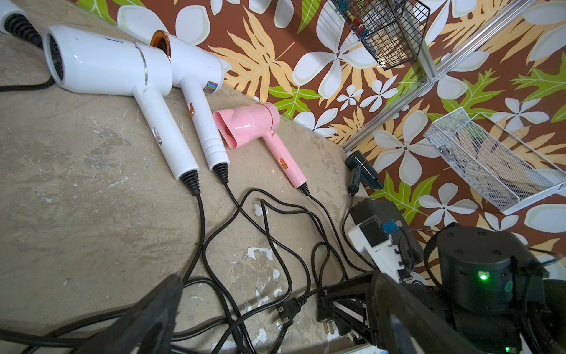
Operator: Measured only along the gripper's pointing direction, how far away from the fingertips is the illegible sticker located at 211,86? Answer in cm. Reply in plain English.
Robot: In the gripper's forward direction, the gap from the tips to the illegible sticker located at 211,86 measures 35.4 cm.
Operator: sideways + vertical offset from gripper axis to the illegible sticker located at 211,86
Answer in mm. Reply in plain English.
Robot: The alignment correction needed for the illegible sticker located at 211,86 in gripper coordinates is 136 mm left and 56 mm up.
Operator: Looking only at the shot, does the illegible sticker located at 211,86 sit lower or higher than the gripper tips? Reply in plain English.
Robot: The illegible sticker located at 211,86 is higher in the shot.
